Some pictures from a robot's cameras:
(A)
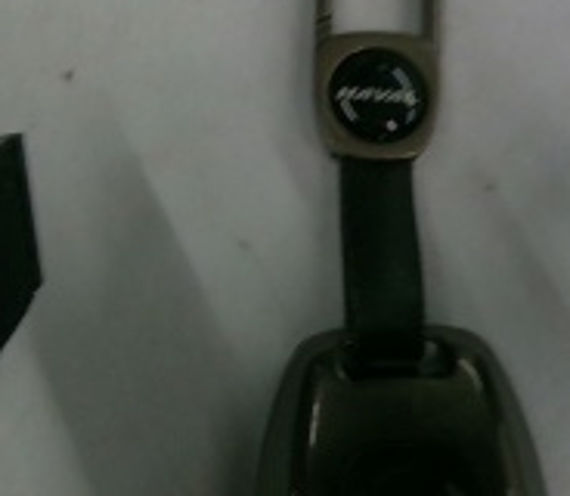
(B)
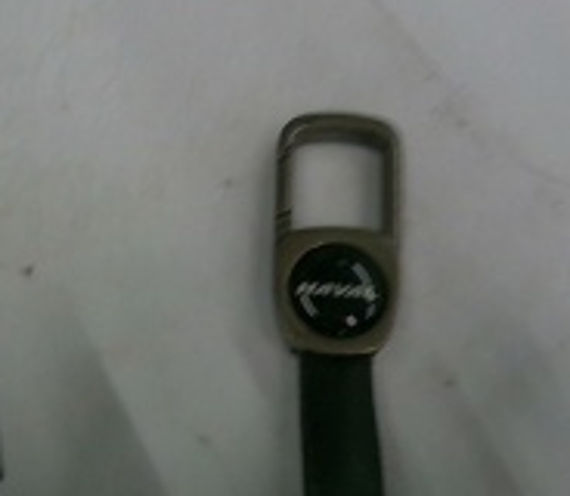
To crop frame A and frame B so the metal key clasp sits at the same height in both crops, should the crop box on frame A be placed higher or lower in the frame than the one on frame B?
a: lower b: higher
b
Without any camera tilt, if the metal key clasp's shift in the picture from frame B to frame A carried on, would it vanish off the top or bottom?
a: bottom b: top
b
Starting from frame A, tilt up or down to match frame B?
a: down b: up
b
